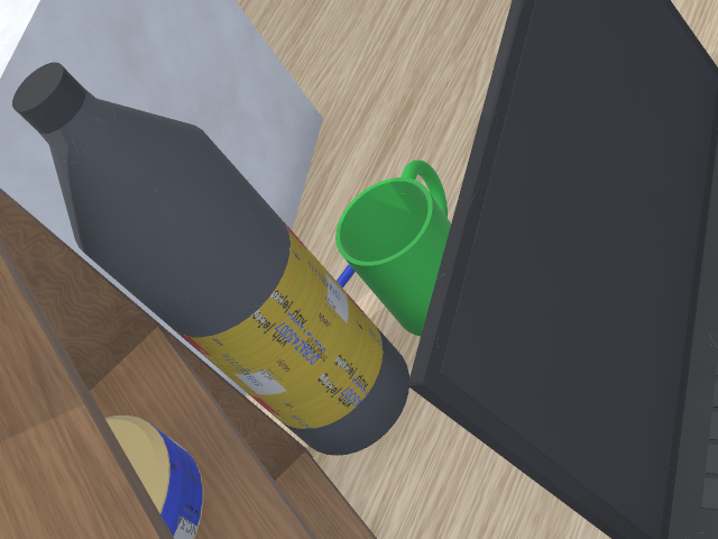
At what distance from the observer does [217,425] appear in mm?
483

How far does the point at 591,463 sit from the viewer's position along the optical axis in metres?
0.47

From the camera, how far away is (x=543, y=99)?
0.49 m

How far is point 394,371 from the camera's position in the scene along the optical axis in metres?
0.64

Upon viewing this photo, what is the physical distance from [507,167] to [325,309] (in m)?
0.16

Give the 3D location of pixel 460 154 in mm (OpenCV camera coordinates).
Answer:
(77, -87, 758)

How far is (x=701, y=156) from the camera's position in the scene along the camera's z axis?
24.27 inches

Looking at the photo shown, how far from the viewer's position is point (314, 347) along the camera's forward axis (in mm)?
576

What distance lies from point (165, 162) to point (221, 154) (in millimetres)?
42

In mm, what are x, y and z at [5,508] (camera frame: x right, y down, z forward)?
(-99, 67, 278)

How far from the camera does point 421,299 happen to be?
0.64 meters

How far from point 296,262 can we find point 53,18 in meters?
0.21

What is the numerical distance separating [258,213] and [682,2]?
392mm

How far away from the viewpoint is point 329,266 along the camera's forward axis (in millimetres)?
757

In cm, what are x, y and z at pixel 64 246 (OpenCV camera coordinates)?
(-14.5, -1.1, 49.0)

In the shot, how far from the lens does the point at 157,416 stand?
0.51 metres
